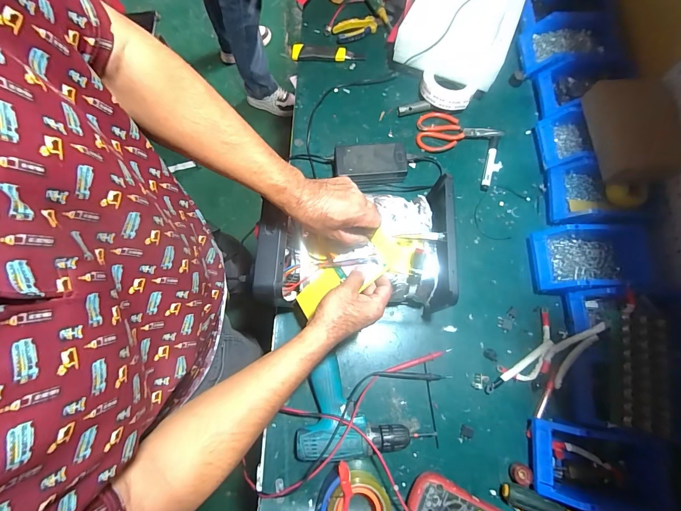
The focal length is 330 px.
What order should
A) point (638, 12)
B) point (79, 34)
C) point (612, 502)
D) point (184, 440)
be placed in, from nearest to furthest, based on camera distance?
point (79, 34)
point (184, 440)
point (612, 502)
point (638, 12)

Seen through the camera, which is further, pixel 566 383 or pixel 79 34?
pixel 566 383

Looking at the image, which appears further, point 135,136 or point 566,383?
point 566,383

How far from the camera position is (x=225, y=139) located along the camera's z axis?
0.37 meters

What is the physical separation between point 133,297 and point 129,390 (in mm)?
72

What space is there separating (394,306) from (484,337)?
6.92 inches

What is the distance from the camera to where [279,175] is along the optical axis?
418mm

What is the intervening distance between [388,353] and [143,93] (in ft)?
1.76

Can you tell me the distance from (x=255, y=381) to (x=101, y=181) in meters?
0.26

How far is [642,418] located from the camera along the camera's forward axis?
504 mm

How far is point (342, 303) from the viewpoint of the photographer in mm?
446

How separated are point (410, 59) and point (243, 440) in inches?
31.33

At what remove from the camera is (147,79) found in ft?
1.00

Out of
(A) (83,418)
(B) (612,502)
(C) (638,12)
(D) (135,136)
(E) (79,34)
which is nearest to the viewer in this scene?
(A) (83,418)

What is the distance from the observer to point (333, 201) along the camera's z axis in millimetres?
444

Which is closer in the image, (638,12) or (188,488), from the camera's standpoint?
(188,488)

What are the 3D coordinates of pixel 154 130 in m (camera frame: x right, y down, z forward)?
(-0.190, -0.128, 0.342)

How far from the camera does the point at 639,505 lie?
0.53m

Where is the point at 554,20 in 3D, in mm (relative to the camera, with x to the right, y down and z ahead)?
(484, -533, 759)

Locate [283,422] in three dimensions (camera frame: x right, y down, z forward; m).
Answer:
(-0.101, 0.293, 0.588)

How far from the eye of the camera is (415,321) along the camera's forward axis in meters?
0.65

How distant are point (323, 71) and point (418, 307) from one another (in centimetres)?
60.1

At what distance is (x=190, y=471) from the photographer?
12.29 inches
